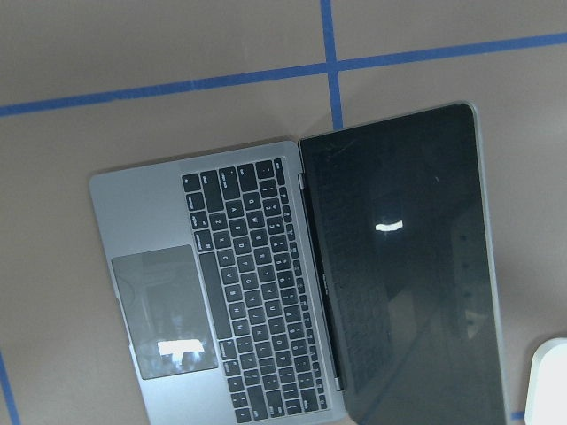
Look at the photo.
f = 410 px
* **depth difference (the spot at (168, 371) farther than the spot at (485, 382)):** 0.15 m
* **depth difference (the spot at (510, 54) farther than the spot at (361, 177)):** 0.07 m
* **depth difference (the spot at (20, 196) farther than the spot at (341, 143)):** 0.09 m
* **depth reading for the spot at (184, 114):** 0.41 m
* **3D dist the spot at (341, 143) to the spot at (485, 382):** 0.21 m
